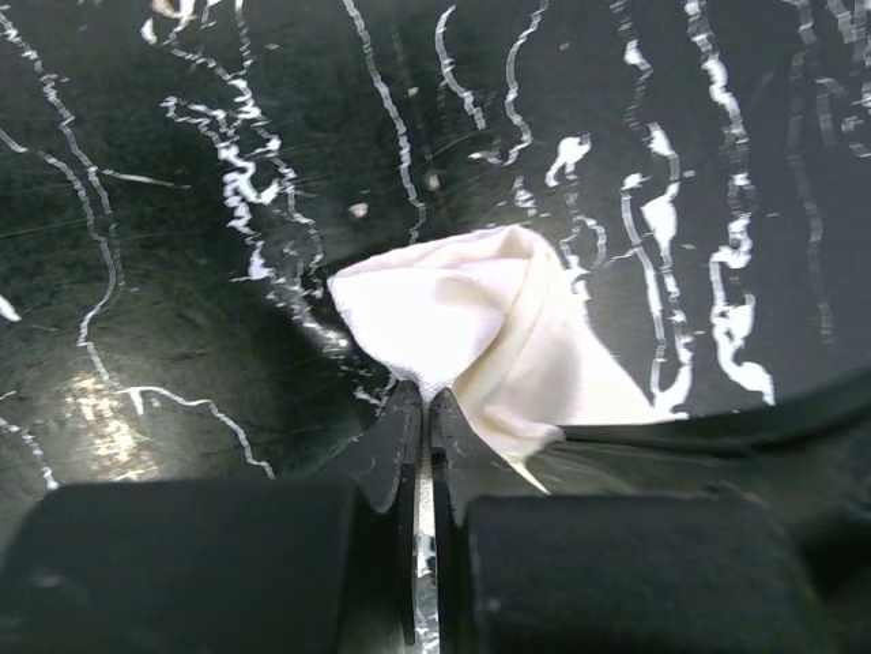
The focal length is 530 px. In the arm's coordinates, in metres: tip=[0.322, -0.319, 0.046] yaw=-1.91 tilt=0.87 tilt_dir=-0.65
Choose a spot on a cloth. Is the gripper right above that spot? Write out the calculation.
Cloth: pixel (472, 314)
Going straight down, the gripper lands at: (428, 399)
Offset right in the picture ≈ 0.015 m
Offset up in the picture ≈ 0.023 m
Picture right, in the arm's axes = (cos(yaw), sin(yaw)) = (cos(-1.91), sin(-1.91)) = (-0.333, -0.943)
Picture up, in the arm's axes = (-sin(yaw), cos(yaw)) = (0.943, -0.333)
Move = offset right * picture right + offset up * picture up = 0.015 * (-0.333, -0.943) + 0.023 * (0.943, -0.333) = (0.017, -0.022) m
Goal = tip + move = (0.322, -0.319) + (0.017, -0.022) = (0.339, -0.341) m
Distance to move = sqrt(0.017^2 + (-0.022)^2) = 0.028 m
Lined up (within 0.02 m)? 0.028 >= 0.02, so no
